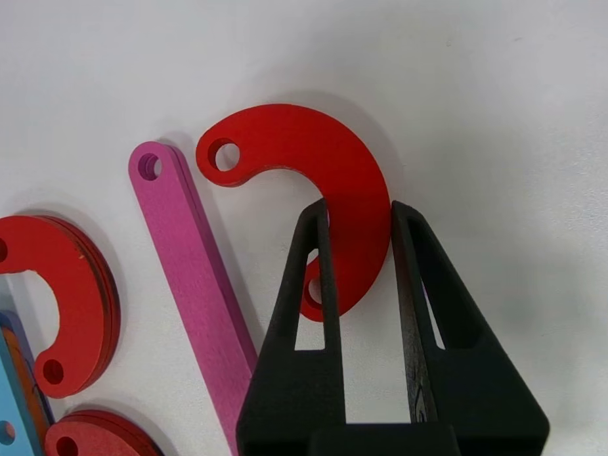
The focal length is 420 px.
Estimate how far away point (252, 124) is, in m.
0.123
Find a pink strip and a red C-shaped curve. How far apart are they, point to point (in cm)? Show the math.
Pink strip: at (165, 191), depth ≈ 14.0 cm
Red C-shaped curve: at (288, 136), depth ≈ 12.1 cm
Gap across the image ≈ 4.5 cm
Depth gap = 14.0 - 12.1 = 1.9 cm
Distance = √(gap across the image² + depth gap²) = √(4.5² + 1.9²) = 4.9 cm
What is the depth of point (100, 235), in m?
0.155
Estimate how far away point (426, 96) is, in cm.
12.2
